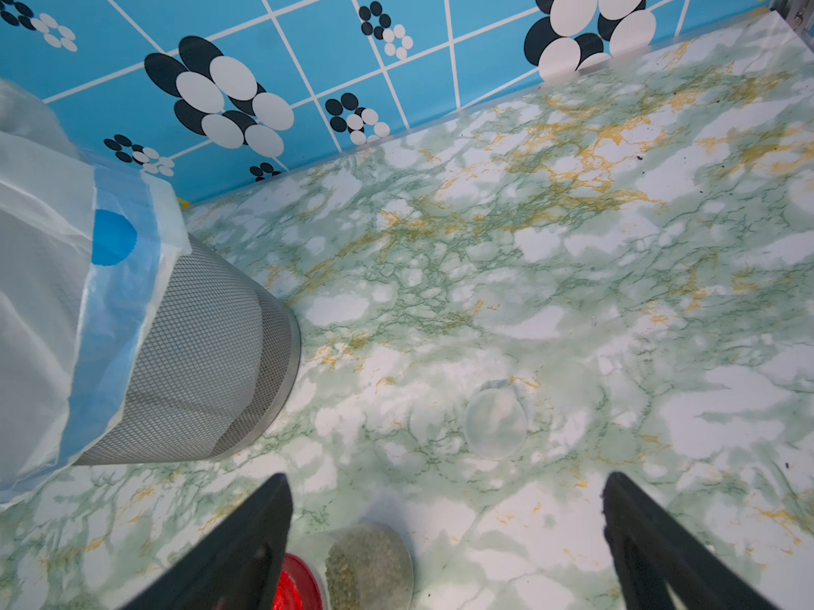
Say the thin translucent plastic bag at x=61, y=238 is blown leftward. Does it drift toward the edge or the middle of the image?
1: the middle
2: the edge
2
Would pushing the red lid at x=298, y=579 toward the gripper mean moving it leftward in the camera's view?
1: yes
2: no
2
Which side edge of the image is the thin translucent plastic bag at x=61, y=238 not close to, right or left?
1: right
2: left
1
